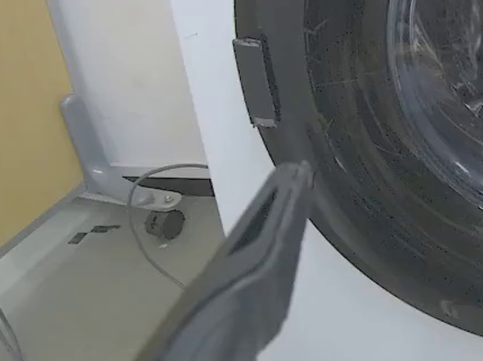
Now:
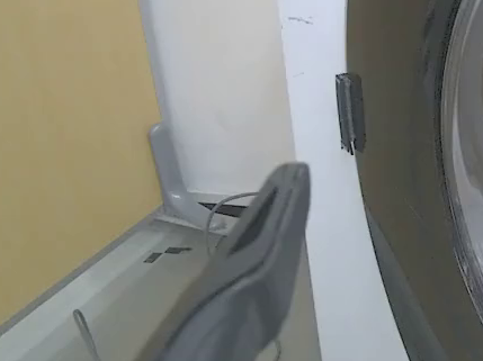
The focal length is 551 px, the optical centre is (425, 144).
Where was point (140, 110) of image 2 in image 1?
[47, 82]
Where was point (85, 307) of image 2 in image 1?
[2, 297]
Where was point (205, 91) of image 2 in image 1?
[120, 58]
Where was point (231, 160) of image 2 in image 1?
[153, 130]
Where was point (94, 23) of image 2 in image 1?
out of view
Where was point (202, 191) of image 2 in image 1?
[125, 164]
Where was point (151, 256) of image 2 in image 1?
[76, 237]
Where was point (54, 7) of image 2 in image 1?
out of view
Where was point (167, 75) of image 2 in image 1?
[75, 42]
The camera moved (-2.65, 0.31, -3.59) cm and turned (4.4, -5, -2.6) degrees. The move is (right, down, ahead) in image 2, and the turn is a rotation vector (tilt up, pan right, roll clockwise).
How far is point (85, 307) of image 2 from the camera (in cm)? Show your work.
Match in image 1: (2, 297)
Lens distortion: too large to triangulate
Depth: about 97.5 cm
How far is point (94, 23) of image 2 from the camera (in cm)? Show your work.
Match in image 1: out of view, so can't triangulate
Depth: about 92.2 cm
